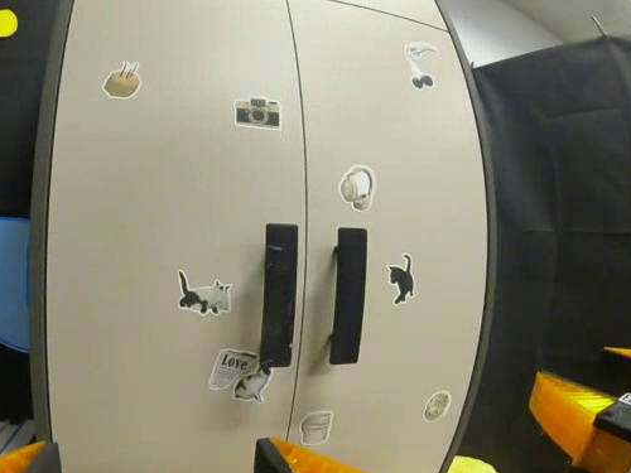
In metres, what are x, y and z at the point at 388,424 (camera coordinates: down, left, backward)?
(0.253, -0.110, -0.452)

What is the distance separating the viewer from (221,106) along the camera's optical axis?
0.382 metres

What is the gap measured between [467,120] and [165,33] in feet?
1.284

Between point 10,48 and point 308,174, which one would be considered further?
point 10,48

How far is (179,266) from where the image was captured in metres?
0.359

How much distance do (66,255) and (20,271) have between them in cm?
42.8

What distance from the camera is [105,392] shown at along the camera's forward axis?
32.7 centimetres

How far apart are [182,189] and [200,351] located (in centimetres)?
17.9

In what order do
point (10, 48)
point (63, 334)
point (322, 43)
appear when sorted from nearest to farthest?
point (63, 334)
point (322, 43)
point (10, 48)

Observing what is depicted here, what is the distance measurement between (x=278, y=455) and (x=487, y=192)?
1.516 ft

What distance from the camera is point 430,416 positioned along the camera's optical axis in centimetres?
47.1

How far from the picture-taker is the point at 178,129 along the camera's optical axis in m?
0.365

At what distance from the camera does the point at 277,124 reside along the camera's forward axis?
401 mm

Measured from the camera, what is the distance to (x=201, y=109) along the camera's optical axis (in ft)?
1.228

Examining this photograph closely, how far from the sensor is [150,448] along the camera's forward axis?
342 millimetres

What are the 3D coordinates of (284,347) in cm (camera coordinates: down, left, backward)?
(11.5, 2.4, -36.0)

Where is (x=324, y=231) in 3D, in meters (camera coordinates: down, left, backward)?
(-0.006, -0.010, -0.411)

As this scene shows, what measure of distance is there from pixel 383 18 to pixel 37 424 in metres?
0.696

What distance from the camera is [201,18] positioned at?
0.384 metres

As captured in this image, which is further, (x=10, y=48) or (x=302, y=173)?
(x=10, y=48)

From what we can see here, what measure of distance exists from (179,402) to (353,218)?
277 mm

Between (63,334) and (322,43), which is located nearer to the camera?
(63,334)

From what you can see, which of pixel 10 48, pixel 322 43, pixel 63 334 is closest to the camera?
pixel 63 334
